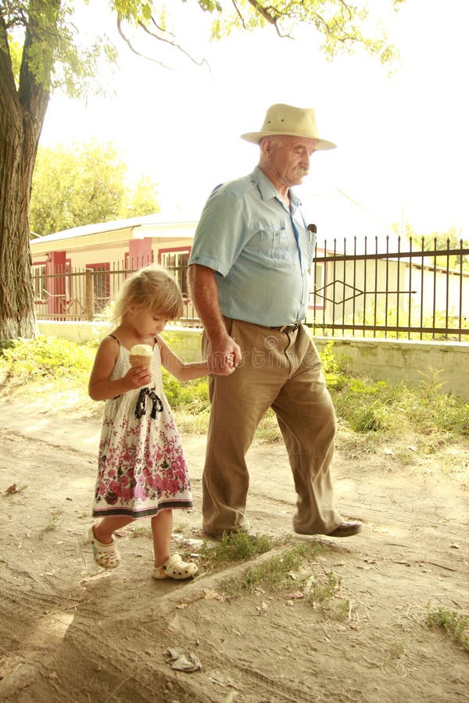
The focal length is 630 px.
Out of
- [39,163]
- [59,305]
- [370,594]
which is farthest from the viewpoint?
[39,163]

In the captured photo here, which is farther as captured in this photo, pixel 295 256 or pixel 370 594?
pixel 295 256

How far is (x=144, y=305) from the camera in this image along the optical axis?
282cm

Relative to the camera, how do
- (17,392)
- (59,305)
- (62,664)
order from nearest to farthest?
(62,664) → (17,392) → (59,305)

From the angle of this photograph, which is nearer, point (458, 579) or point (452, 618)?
point (452, 618)

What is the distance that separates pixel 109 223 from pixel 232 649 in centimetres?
2502

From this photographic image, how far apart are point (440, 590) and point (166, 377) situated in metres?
5.54

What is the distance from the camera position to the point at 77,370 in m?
9.66

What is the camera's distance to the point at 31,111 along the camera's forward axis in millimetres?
10703

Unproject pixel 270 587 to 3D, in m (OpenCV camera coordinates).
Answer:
(0.16, 1.03, 2.74)

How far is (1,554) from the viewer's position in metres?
3.32

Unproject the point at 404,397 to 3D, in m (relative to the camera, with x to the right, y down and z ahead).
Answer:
(1.86, 0.50, 6.88)

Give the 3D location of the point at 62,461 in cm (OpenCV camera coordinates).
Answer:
(-148, 95, 541)

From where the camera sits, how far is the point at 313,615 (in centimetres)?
254

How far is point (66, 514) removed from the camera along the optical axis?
3990 mm

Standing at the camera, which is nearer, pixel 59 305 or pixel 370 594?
pixel 370 594

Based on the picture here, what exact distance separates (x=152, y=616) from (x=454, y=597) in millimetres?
1307

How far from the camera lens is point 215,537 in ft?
11.0

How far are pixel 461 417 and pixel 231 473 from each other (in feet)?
12.3

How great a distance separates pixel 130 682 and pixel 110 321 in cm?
149

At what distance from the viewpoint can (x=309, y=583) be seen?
2797 millimetres

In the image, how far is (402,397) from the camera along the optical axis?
6.89 metres

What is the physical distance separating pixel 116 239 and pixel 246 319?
1639cm
